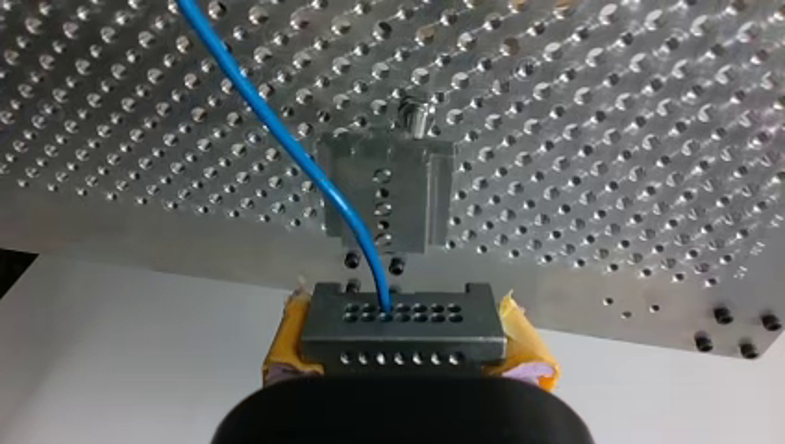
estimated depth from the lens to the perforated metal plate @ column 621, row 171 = 29.9 centimetres.
